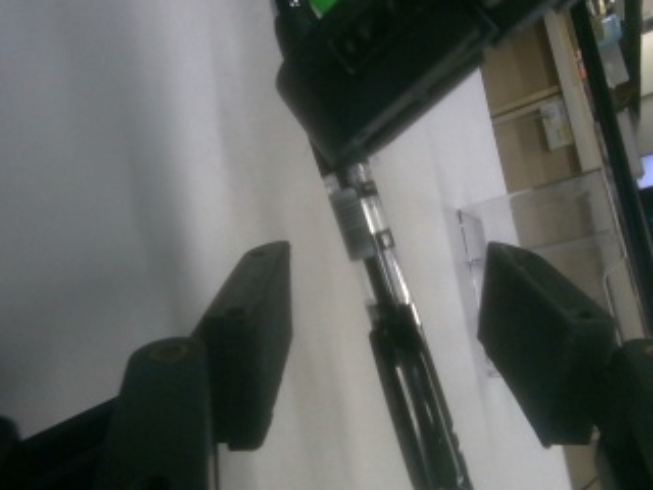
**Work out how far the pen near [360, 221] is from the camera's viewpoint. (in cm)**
10.1

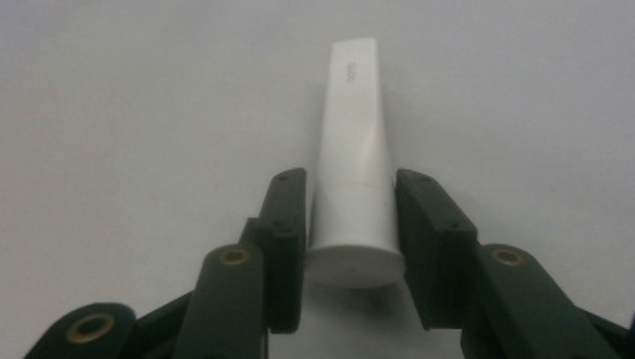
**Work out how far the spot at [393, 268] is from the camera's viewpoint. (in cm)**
8.1

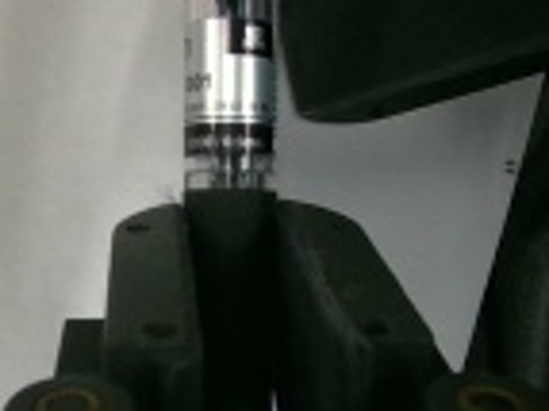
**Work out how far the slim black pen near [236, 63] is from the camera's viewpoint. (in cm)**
9.1

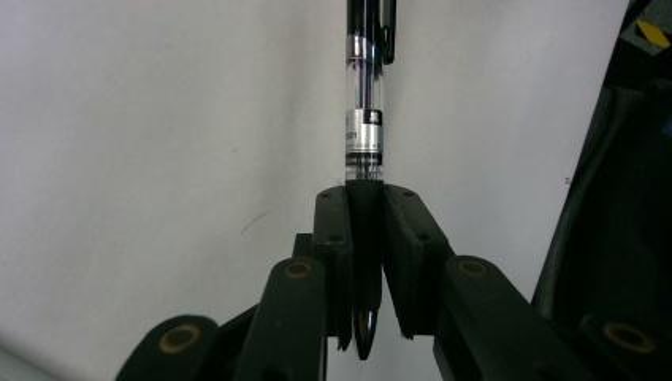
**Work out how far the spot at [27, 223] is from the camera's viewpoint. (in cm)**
13.2

